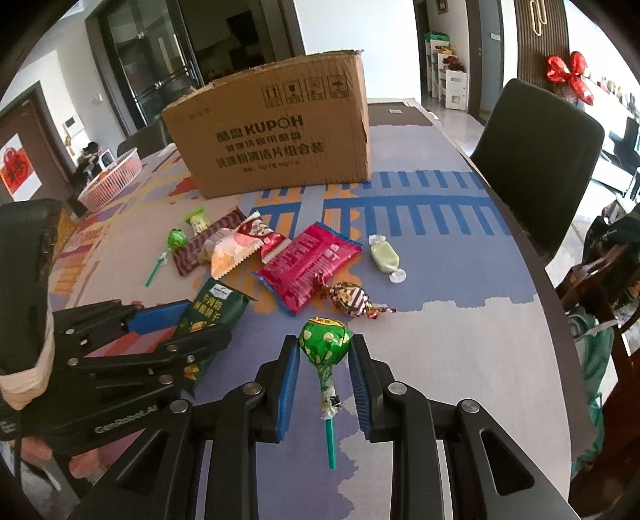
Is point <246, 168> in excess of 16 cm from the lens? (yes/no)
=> Yes.
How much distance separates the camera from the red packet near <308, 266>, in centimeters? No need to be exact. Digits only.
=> 19
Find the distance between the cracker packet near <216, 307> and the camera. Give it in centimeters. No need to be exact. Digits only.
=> 16
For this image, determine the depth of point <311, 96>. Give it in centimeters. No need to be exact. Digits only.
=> 19
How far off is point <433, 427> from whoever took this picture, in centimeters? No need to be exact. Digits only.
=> 6
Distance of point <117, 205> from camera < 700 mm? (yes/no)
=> Yes.
